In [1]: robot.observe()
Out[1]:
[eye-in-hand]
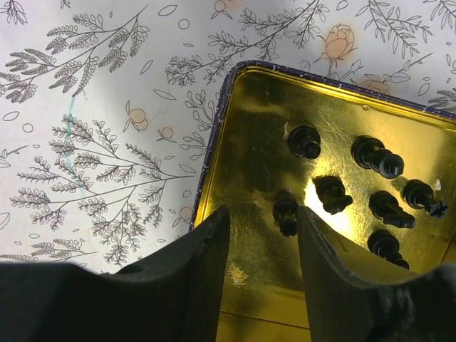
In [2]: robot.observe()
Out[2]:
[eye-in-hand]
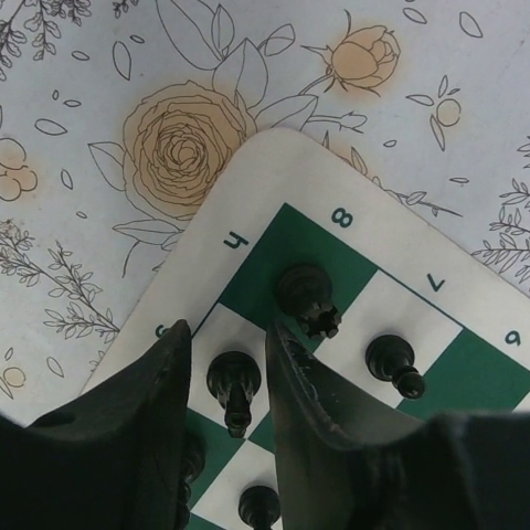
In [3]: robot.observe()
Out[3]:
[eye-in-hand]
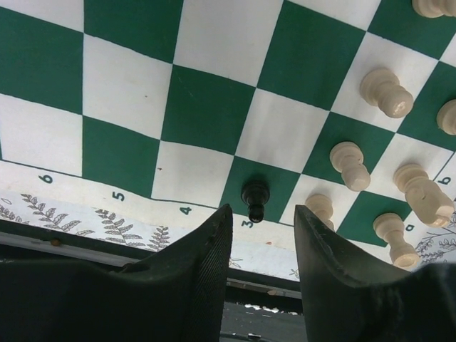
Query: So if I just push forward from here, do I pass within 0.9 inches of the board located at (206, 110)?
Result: No
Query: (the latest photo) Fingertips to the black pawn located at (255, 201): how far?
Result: 0.6 inches
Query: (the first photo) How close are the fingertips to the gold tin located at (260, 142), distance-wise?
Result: 2.2 inches
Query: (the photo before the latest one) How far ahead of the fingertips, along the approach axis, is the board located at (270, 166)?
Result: 1.2 inches
